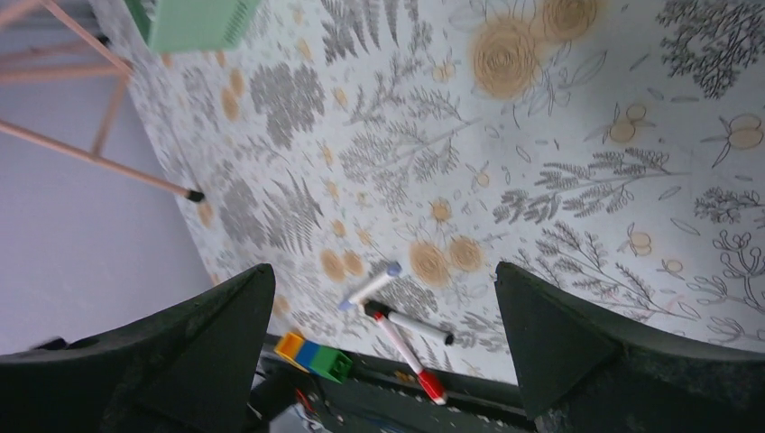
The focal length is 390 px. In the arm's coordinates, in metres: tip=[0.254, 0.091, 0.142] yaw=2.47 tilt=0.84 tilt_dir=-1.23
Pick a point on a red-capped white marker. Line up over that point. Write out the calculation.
Red-capped white marker: pixel (431, 385)
Spot straight below the gripper: (540, 176)
Offset right in the picture ≈ -0.069 m
Offset up in the picture ≈ -0.233 m
Picture right, in the arm's axes = (cos(yaw), sin(yaw)) = (cos(2.47), sin(2.47)) = (-0.783, 0.622)
Picture up, in the arm's axes = (-sin(yaw), cos(yaw)) = (-0.622, -0.783)
Move = offset right × picture right + offset up × picture up = -0.069 × (-0.783, 0.622) + (-0.233) × (-0.622, -0.783) = (0.199, 0.140) m
Target = tip + move = (0.254, 0.091) + (0.199, 0.140) = (0.453, 0.231) m
Distance to move = √(0.199² + 0.140²) = 0.243 m
Lined up before moving (within 0.02 m)? 0.243 ≥ 0.02, so no
